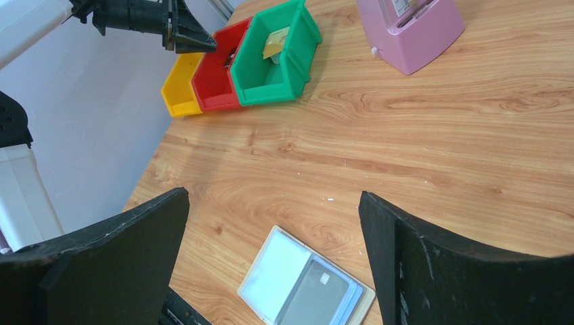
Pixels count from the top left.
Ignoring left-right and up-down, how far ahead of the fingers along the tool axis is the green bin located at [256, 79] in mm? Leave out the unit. 392
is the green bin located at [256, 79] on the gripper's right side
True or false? false
